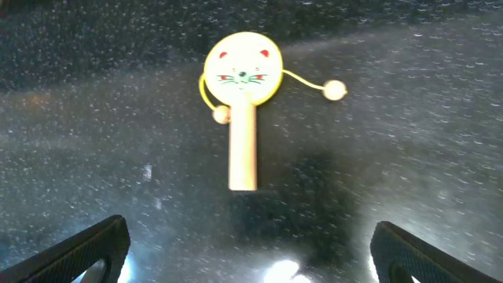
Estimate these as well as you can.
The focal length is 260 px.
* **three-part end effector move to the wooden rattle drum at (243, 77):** 0.6 cm left, then 3.4 cm up, then 8.8 cm forward
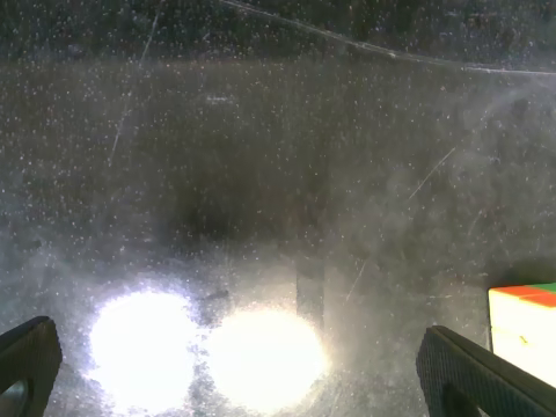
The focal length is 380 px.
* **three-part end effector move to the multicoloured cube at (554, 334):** 16.8 cm right, then 8.0 cm down, then 7.7 cm forward
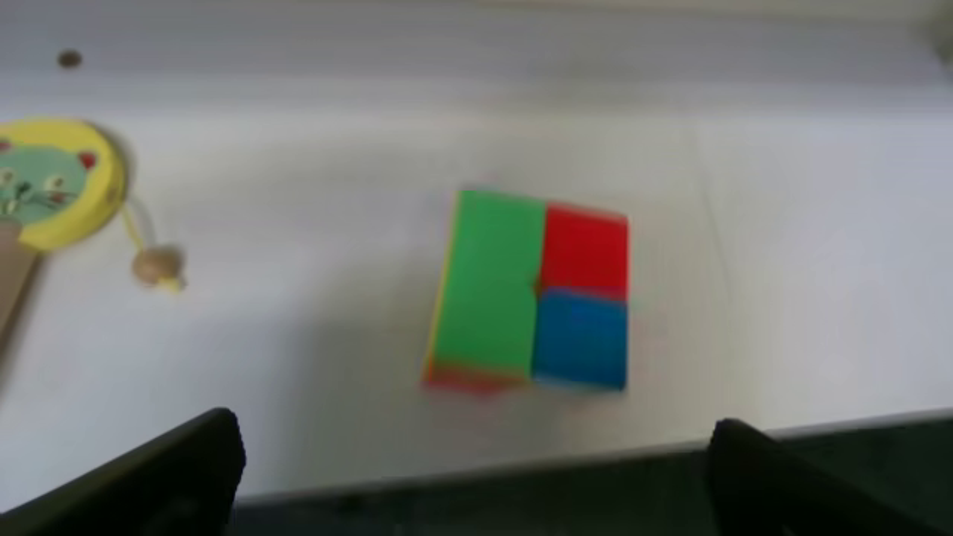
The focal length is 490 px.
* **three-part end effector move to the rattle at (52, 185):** 13.9 cm left, then 2.4 cm up, then 7.6 cm forward
